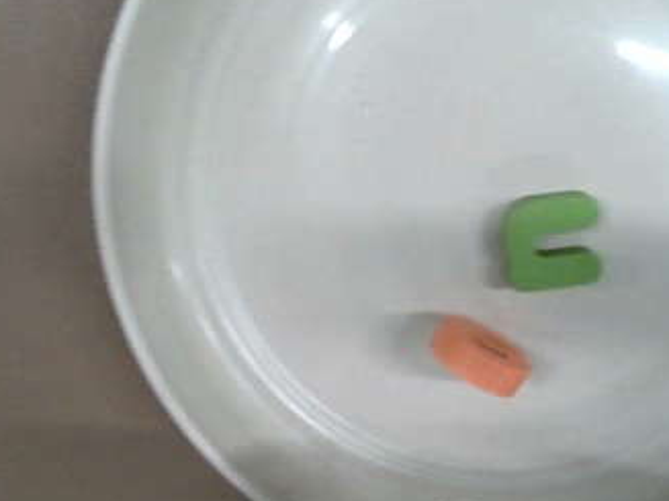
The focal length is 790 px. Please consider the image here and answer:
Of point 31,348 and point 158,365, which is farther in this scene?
point 31,348

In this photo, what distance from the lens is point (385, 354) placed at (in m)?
0.207

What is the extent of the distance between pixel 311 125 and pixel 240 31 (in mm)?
27

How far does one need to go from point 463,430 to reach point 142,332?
0.087 m

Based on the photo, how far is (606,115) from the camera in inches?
7.62

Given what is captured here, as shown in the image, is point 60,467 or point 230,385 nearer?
point 230,385

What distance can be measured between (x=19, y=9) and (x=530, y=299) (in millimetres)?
146

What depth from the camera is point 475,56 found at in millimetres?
192

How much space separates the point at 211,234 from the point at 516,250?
7.6cm

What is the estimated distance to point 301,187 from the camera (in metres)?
0.199

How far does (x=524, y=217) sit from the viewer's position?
0.644ft

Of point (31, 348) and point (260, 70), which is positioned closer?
point (260, 70)

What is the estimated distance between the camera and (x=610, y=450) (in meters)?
0.209

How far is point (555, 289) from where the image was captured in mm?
202

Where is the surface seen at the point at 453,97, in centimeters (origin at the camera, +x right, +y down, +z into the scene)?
(2.9, -3.8, 19.4)

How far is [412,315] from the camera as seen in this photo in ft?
0.674

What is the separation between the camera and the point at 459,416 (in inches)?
8.27

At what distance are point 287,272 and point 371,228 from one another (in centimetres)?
2.4

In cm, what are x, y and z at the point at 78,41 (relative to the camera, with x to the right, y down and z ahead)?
(-6.2, -5.1, 20.0)

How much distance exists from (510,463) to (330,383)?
0.054m

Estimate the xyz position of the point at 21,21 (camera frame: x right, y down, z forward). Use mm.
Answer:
(-75, -55, 200)
